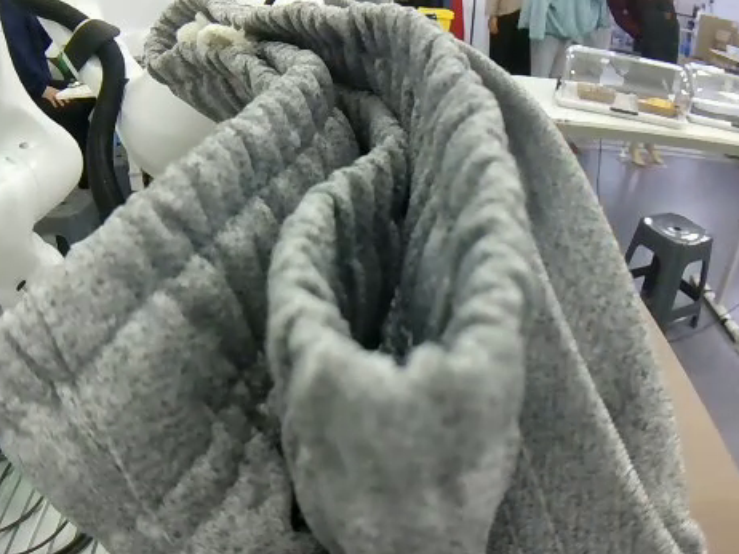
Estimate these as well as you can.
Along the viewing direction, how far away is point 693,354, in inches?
The camera sees point 693,354 at a depth of 78.8 inches.
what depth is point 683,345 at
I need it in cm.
Point 683,345 lies at roughly 205.6 centimeters from the camera.
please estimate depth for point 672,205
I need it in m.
The distance between the lens and point 672,205 is 3.136 meters.
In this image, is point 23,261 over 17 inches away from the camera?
Yep.
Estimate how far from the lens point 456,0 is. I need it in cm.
Measured from the camera, point 456,0 is 353.5 centimeters away.
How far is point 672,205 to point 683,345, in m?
A straight line from point 672,205 to point 683,345 would be 1.410 meters long.
